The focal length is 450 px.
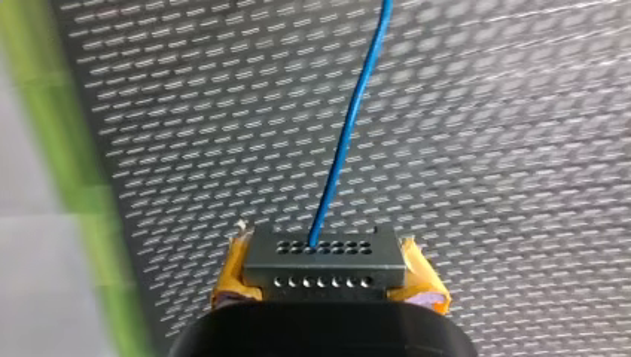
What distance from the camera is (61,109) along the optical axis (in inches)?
15.19

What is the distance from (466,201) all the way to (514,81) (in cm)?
10.4

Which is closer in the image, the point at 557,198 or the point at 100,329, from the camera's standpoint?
the point at 557,198

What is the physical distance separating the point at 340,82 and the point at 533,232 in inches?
8.26

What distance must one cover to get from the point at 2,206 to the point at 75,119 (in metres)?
0.132

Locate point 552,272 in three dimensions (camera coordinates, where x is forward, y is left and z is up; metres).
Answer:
(0.401, -0.210, -0.073)

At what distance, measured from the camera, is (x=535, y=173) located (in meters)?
0.364

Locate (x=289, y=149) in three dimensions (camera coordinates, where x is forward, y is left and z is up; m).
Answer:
(0.379, 0.024, 0.035)

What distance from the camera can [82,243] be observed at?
1.449ft

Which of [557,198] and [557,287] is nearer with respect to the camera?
[557,198]

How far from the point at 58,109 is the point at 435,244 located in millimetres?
348

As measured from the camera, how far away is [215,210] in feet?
1.347

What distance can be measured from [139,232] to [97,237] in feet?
0.144

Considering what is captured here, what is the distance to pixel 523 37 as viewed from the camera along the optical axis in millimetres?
323

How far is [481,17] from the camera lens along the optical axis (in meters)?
0.321

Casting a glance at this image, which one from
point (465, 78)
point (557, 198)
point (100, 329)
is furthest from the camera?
point (100, 329)

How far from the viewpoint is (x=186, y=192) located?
0.406 meters

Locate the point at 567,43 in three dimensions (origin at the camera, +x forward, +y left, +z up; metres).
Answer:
(0.322, -0.179, 0.105)

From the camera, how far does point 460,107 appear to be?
1.145ft

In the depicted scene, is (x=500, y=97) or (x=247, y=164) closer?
(x=500, y=97)

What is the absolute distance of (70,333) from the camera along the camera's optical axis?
19.60 inches

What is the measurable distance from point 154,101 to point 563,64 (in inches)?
12.56

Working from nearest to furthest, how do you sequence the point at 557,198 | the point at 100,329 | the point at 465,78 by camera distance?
the point at 465,78, the point at 557,198, the point at 100,329
